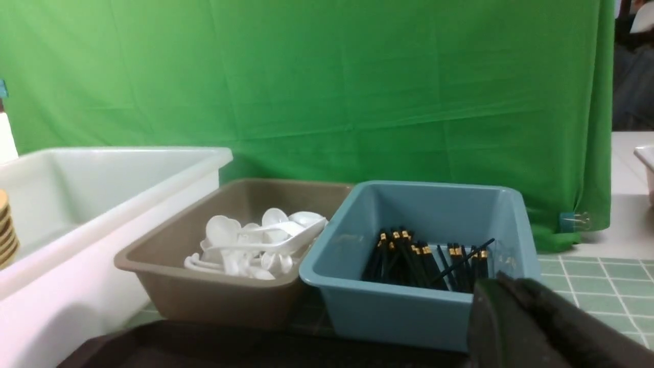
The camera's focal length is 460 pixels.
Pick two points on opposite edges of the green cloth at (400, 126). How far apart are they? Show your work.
True size: about 104.2 cm
Edge pixels: (12, 126), (610, 126)
Apparent size = 610 - 12 = 598 px
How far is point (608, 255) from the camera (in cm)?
64.8
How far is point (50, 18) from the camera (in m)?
0.809
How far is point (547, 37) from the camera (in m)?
0.596
